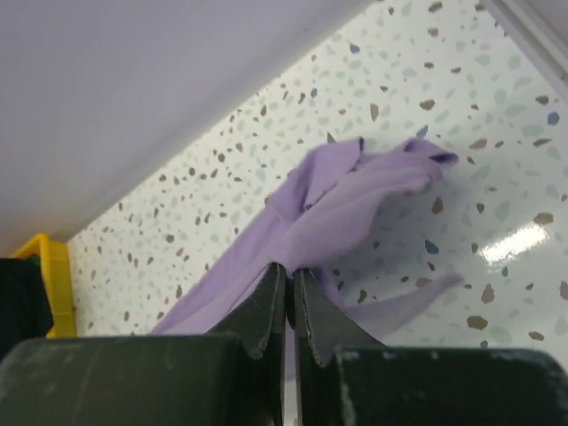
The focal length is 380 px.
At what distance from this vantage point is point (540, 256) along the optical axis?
1.323 feet

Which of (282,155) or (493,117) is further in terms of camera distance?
(282,155)

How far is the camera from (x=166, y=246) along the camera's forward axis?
705 mm

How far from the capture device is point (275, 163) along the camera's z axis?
2.023 ft

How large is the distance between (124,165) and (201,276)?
0.959 feet

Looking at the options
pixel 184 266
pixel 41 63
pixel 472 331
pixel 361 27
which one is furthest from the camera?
pixel 184 266

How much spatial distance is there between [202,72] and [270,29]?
0.430ft

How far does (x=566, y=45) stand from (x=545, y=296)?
0.977ft

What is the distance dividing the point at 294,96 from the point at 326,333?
0.59m

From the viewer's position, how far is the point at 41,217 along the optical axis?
32.06 inches

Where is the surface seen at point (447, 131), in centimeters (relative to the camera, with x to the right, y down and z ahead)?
(21.1, -10.5, 48.6)

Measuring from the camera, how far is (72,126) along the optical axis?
640mm

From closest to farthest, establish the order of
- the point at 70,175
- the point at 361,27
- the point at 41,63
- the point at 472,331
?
the point at 472,331 → the point at 41,63 → the point at 361,27 → the point at 70,175

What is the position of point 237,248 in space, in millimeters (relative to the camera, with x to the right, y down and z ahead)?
(-74, 57, 608)

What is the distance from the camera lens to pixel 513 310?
0.41m

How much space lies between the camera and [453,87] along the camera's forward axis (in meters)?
0.49

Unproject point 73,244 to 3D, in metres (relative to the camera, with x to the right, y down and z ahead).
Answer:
(-0.473, 0.072, 0.860)

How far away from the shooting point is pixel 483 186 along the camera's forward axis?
1.475ft

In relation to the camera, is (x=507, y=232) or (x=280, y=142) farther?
(x=280, y=142)

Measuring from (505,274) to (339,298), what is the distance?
0.652 feet

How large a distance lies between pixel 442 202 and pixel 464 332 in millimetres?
157

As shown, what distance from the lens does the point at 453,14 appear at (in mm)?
517

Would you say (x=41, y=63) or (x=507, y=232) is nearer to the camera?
(x=507, y=232)
